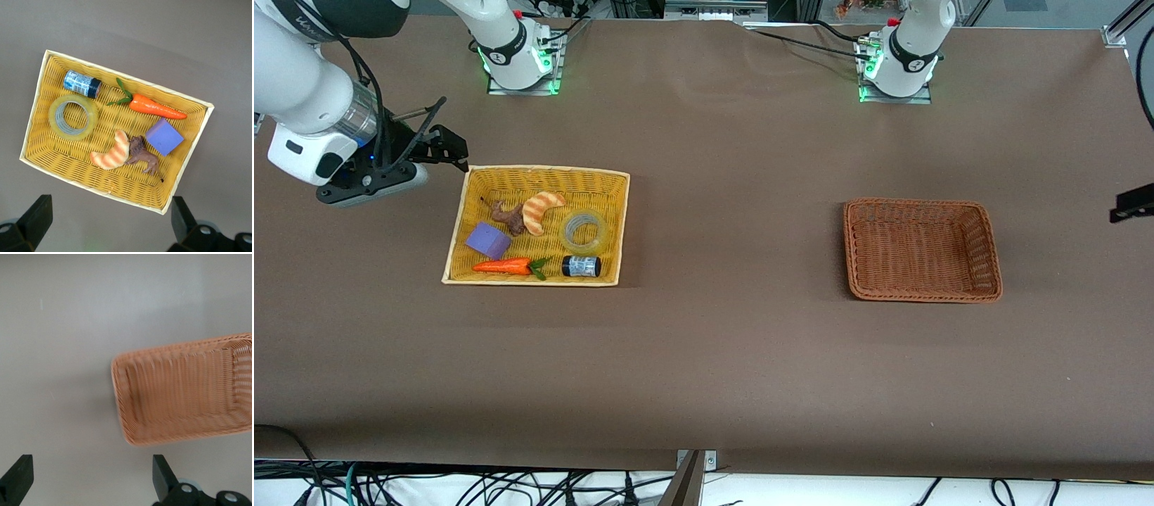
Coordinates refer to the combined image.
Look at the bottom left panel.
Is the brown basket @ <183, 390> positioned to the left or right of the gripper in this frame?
right
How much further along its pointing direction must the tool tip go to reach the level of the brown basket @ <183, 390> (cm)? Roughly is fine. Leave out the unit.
38
